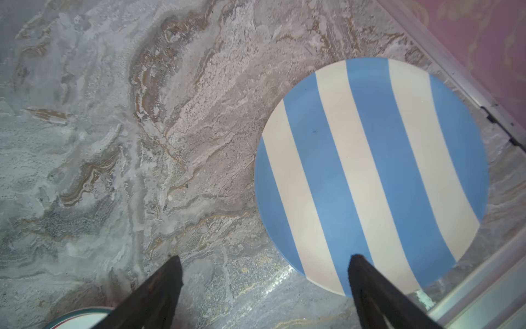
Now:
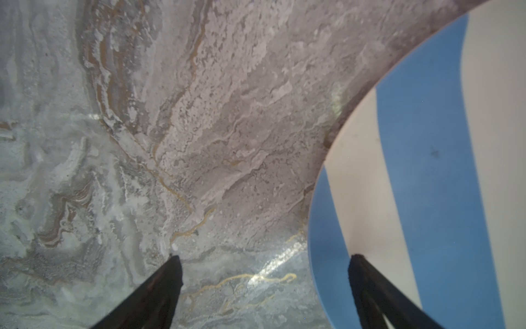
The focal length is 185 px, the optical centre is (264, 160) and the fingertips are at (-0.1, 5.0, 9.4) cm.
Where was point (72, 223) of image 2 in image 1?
[94, 184]
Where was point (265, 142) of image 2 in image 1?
[233, 127]
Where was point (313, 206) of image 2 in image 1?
[256, 166]
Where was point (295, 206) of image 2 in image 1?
[249, 165]
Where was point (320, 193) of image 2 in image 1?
[260, 156]
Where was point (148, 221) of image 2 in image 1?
[153, 179]
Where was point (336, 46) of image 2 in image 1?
[268, 82]
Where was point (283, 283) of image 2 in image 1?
[241, 218]
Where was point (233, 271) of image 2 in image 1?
[209, 213]
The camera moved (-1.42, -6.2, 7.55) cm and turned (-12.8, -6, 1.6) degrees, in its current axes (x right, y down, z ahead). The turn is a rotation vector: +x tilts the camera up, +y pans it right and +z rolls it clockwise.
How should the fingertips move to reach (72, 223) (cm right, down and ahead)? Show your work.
Same point in image 1: (94, 184)
Lens distortion: small
Without the rotation = (94, 184) rotated by (12.8, 6, -1.6) degrees = (128, 146)
Disparity in y = 146 − 223 = -77 px
Pixels from centre = 146 − 160 = -14 px
Depth = (focal length × move down − pixels from centre × move ahead) / disparity = (185 × (-6.2) − (-14) × 7.55) / (-77) = (-1147 − (-105.7)) / (-77) = -1041.3 / (-77) = 13.5 cm
Right of the camera ≈ -14.1 cm
Down from the camera ≈ 4.3 cm
From the fingertips = (right, down, depth) − fingertips = (-14.1, 4.3, 13.5) − (-0.1, 5.0, 9.4) = (-14.0, -0.7, 4.1) cm
Between the fingers? no
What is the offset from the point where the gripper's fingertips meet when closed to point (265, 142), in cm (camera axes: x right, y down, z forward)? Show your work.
Same point in image 1: (233, 127)
Lens distortion: small
Without the rotation = (233, 127) rotated by (12.8, 6, -1.6) degrees = (250, 83)
Disparity in y = 83 − 142 = -59 px
Pixels from centre = 83 − 160 = -77 px
Depth = (focal length × move down − pixels from centre × move ahead) / disparity = (185 × (-6.2) − (-77) × 7.55) / (-59) = (-1147 − (-581.35)) / (-59) = -565.65 / (-59) = 9.6 cm
Right of the camera = (x − centre x) × depth / focal length = (265 − 264) × 9.6 / 185 = 0.1 cm
Down from the camera = (y − centre y) × depth / focal length = (142 − 160) × 9.6 / 185 = -0.9 cm
From the fingertips = (right, down, depth) − fingertips = (0.1, -0.9, 9.6) − (-0.1, 5.0, 9.4) = (0.2, -5.9, 0.2) cm
Between the fingers? no
